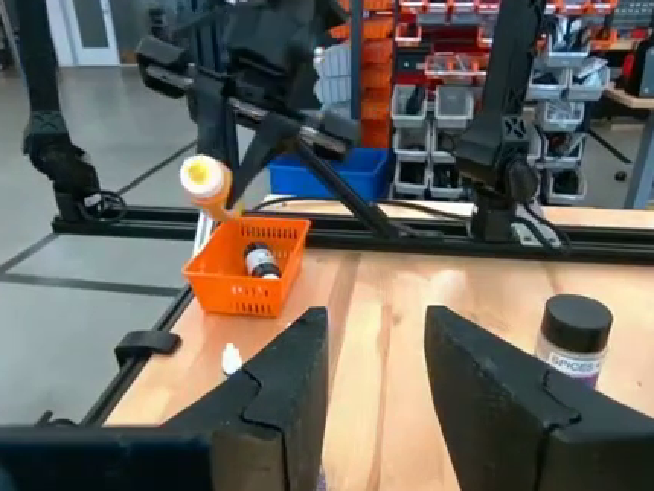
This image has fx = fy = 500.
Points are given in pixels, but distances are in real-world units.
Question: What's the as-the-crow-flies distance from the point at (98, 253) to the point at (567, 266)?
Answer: 245.4 centimetres.

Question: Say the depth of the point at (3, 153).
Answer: 408.3 centimetres.

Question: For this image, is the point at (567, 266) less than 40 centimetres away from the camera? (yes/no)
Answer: No.

